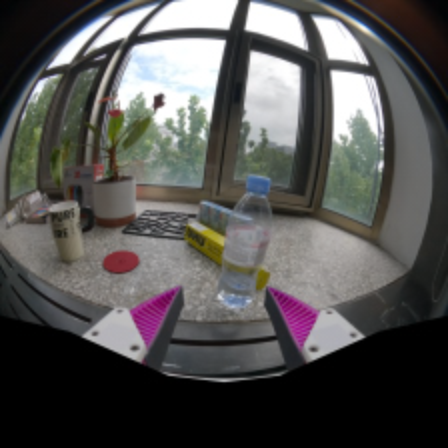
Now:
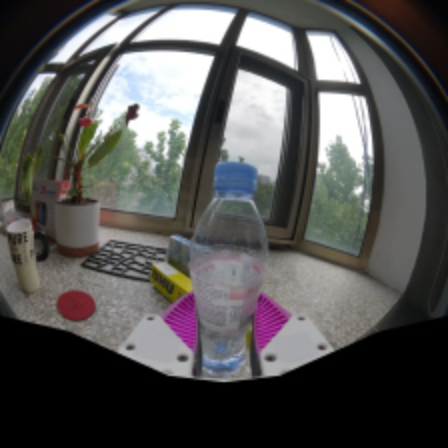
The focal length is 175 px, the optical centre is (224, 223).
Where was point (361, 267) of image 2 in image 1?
[373, 237]
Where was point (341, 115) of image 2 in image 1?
[352, 92]
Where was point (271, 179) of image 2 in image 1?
[292, 149]
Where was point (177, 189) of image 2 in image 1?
[202, 161]
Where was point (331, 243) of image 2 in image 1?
[346, 212]
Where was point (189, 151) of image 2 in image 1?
[211, 127]
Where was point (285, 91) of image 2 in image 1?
[297, 68]
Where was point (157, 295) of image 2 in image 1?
[190, 248]
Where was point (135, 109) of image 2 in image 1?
[160, 98]
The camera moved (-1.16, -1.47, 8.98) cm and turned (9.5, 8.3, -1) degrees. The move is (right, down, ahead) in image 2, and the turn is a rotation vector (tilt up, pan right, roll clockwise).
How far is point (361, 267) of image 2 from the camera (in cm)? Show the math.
Match in image 1: (373, 237)
Lens distortion: too large to triangulate
Estimated depth: about 68.9 cm
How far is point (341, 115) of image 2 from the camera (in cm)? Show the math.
Match in image 1: (352, 92)
Lens distortion: too large to triangulate
Estimated depth: about 72.8 cm
